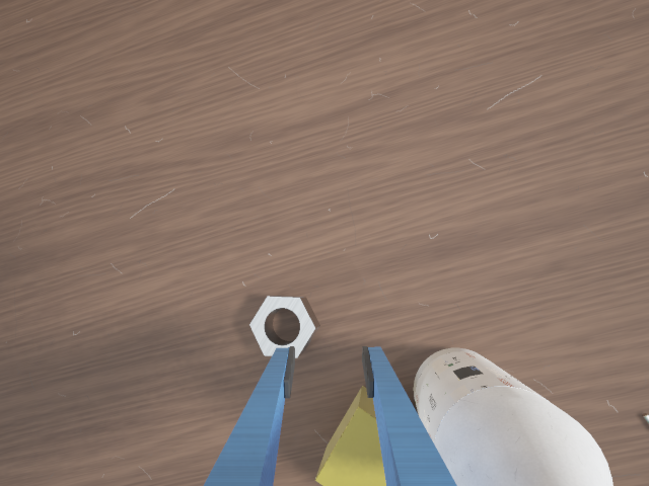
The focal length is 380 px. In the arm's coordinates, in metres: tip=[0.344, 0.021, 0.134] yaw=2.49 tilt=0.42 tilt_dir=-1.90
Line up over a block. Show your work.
Block: pixel (354, 449)
Where the gripper would land: (349, 328)
Offset right in the image: about 0.005 m
Offset up in the image: about -0.060 m
Image right, in the arm's axes = (cos(yaw), sin(yaw)) = (cos(2.49), sin(2.49)) = (-0.795, 0.606)
Image up, in the arm's axes = (-sin(yaw), cos(yaw)) = (-0.606, -0.795)
Move = offset right * image right + offset up * image up = 0.005 * (-0.795, 0.606) + (-0.060) * (-0.606, -0.795) = (0.032, 0.051) m
Target = tip + move = (0.344, 0.021) + (0.032, 0.051) = (0.376, 0.072) m
Length of the move = sqrt(0.032^2 + 0.051^2) = 0.060 m
Lined up before the move (within 0.02 m)? 0.060 >= 0.02, so no
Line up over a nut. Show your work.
Nut: pixel (268, 330)
Where the gripper would land: (349, 328)
Offset right in the image: about -0.054 m
Offset up in the image: about 0.000 m
Image right, in the arm's axes = (cos(yaw), sin(yaw)) = (cos(2.49), sin(2.49)) = (-0.795, 0.606)
Image up, in the arm's axes = (-sin(yaw), cos(yaw)) = (-0.606, -0.795)
Move = offset right * image right + offset up * image up = -0.054 * (-0.795, 0.606) + 0.000 * (-0.606, -0.795) = (0.043, -0.033) m
Target = tip + move = (0.344, 0.021) + (0.043, -0.033) = (0.387, -0.012) m
Length of the move = sqrt(0.043^2 + (-0.033)^2) = 0.054 m
Lined up before the move (within 0.02 m)? 0.054 >= 0.02, so no
